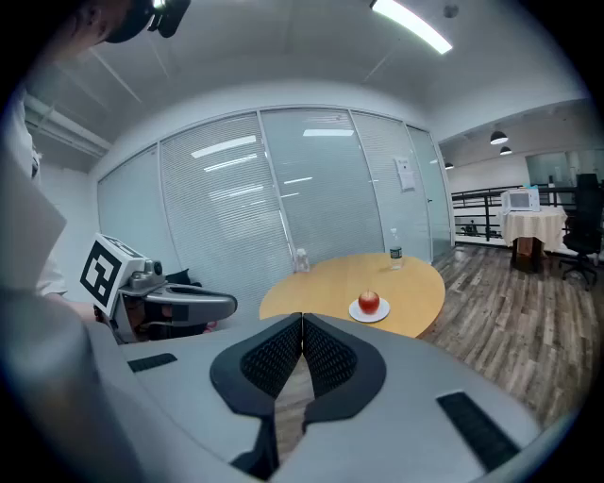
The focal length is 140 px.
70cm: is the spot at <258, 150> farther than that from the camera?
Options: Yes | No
Yes
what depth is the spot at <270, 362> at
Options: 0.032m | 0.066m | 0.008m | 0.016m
0.066m
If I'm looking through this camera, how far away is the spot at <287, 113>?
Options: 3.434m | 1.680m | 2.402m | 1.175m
1.175m
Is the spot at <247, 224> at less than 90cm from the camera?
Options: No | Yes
No
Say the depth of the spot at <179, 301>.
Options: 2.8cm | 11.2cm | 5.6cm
11.2cm
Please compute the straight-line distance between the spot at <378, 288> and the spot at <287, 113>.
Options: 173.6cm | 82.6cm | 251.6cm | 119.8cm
173.6cm
